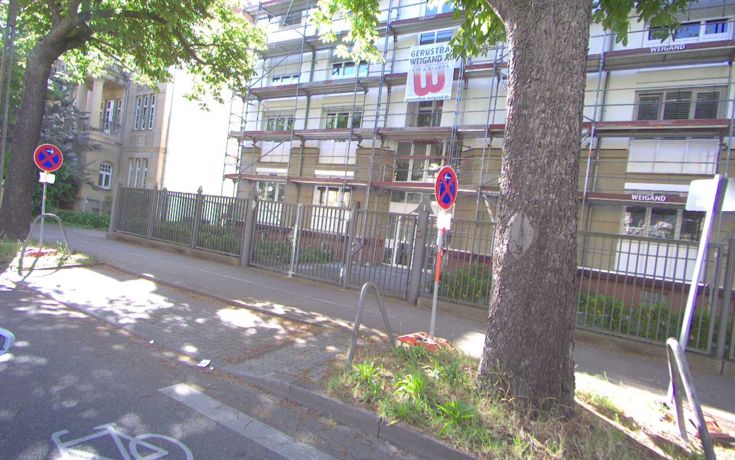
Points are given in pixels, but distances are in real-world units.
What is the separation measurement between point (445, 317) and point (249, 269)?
599 cm

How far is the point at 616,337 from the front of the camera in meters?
6.70

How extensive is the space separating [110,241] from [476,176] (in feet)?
45.6

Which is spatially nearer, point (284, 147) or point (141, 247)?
point (141, 247)

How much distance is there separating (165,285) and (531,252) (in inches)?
290

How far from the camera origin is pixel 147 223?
13837mm

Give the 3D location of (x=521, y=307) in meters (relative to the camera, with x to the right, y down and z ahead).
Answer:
(1.30, 0.55, 3.23)

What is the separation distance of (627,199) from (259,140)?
1555 cm

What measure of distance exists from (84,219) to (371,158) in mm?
15518

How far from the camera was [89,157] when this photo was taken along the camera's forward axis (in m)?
24.2

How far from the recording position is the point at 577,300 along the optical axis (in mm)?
3275

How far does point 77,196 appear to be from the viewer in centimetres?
2417

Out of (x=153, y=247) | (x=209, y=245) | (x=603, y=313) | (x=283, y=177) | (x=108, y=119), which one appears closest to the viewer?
(x=603, y=313)

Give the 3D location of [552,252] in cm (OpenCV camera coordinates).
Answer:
(155, 9, 318)

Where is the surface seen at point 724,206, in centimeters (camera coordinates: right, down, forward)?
(364, -33, 388)

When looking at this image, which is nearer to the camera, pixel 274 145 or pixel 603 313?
pixel 603 313

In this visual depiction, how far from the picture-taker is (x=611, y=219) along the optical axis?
38.1 ft

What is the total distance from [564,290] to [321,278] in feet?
25.9

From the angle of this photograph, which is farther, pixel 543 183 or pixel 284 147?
pixel 284 147

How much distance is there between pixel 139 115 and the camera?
24.8 metres

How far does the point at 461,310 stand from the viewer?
7837mm

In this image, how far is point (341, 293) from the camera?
8.97 m

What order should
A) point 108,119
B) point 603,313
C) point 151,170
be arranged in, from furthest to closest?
point 108,119, point 151,170, point 603,313
